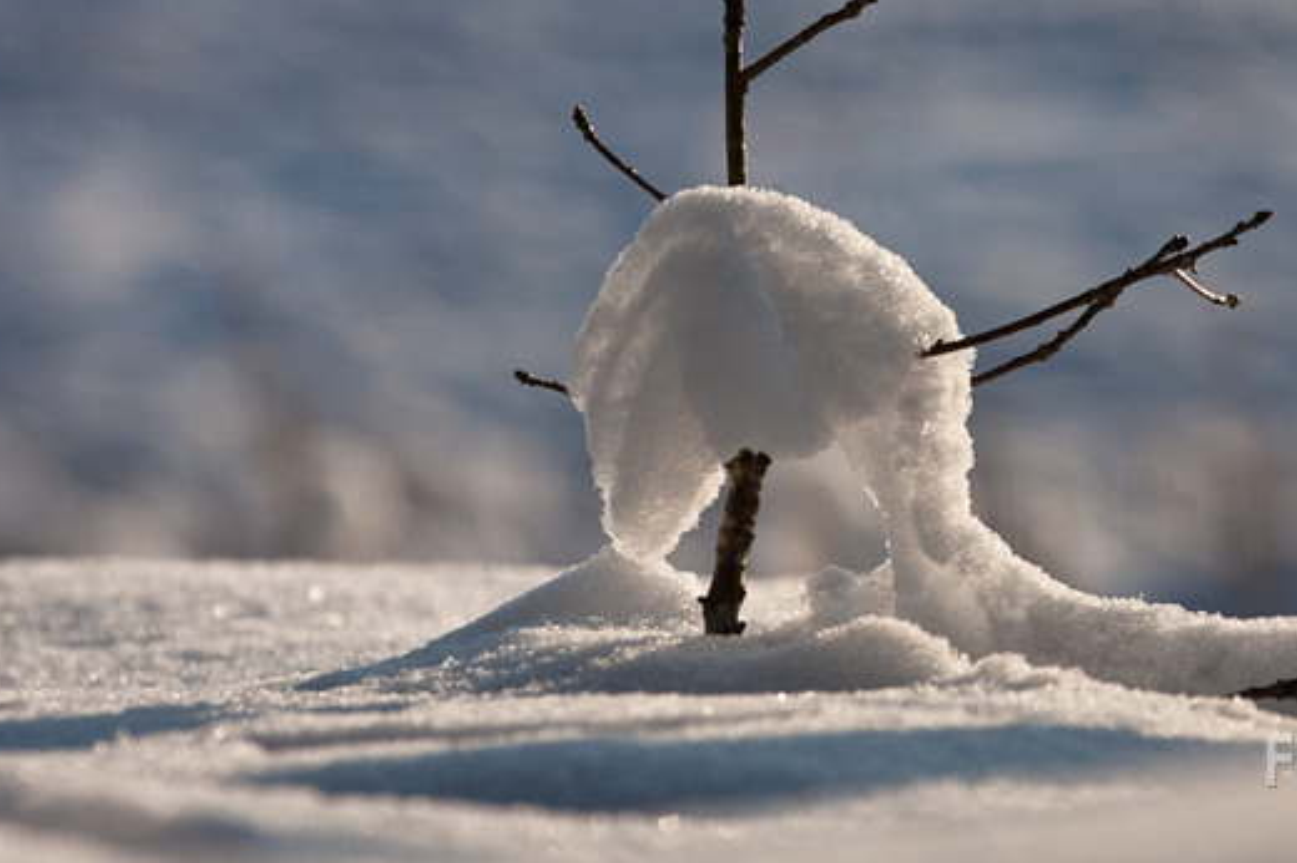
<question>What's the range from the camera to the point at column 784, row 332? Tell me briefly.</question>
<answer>I'd say 0.532 metres.</answer>
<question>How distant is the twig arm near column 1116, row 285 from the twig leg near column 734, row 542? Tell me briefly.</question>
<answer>Somewhere around 0.103 metres.</answer>
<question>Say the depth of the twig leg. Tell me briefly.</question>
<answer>It's roughly 0.571 metres from the lens.</answer>
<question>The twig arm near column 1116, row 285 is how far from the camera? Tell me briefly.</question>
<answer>It's 0.545 metres away.</answer>
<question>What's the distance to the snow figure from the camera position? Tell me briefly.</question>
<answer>0.521 metres.</answer>
